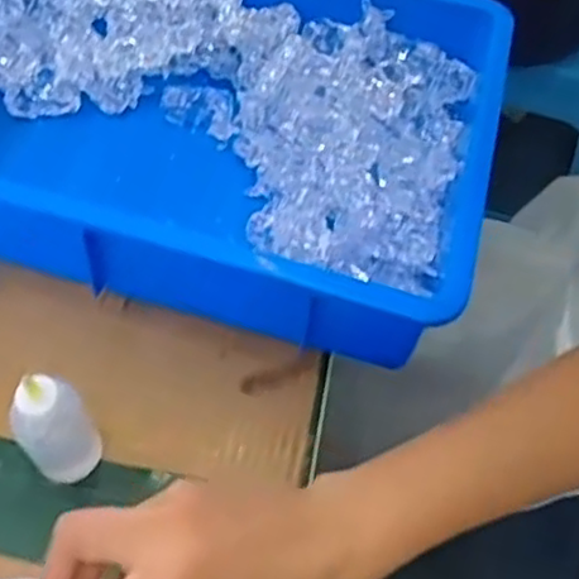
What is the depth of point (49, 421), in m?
0.380
